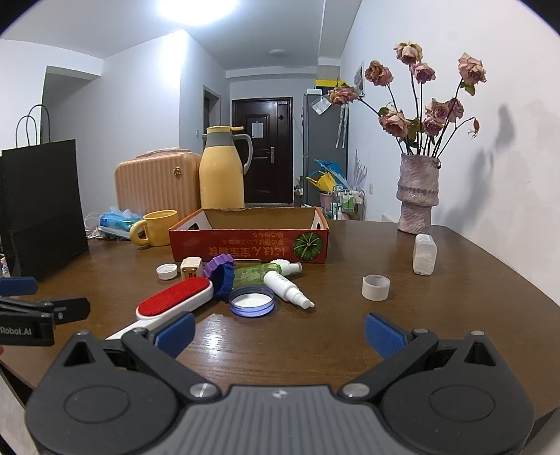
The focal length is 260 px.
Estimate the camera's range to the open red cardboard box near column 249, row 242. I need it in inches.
~20.1 in
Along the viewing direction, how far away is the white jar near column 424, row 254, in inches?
~17.8 in
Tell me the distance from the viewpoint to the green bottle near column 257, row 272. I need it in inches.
~16.8 in
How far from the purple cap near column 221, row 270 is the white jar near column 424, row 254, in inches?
~14.8 in
